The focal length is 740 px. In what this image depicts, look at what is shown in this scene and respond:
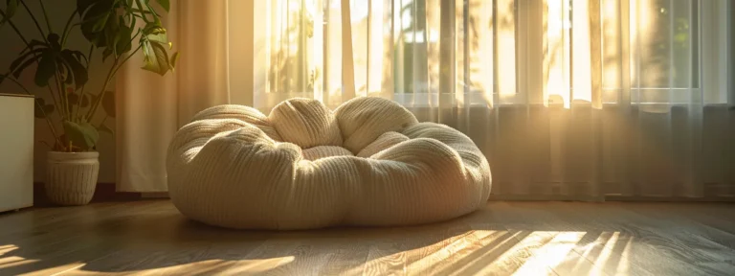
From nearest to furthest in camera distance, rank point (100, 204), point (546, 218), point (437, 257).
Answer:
point (437, 257) < point (546, 218) < point (100, 204)

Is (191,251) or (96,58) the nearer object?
(191,251)

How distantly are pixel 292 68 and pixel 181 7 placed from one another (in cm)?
52

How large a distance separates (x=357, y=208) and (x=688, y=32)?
5.58 ft

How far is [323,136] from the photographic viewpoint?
2682 millimetres

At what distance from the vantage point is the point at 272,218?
1997 millimetres

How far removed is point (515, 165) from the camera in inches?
116

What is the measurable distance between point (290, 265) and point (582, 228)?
0.97 meters

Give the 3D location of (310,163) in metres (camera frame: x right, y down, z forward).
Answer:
(-0.16, 0.07, 2.07)

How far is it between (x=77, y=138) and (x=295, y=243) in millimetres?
1250

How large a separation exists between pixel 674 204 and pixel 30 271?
2.31 m

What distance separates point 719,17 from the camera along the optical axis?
291 cm

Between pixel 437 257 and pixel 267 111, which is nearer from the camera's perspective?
pixel 437 257

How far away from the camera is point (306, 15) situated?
3014 mm

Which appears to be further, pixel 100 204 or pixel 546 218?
pixel 100 204

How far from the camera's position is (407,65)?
9.94ft

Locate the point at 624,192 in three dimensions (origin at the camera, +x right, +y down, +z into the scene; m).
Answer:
(1.03, 0.22, 2.93)

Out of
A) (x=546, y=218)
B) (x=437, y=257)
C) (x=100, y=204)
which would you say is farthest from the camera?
(x=100, y=204)

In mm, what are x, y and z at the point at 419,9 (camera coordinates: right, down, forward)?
(213, -526, 3006)

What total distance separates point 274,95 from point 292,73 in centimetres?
12

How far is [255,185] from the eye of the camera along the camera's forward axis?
199 centimetres

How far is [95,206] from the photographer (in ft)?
8.99

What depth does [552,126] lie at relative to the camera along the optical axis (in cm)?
295
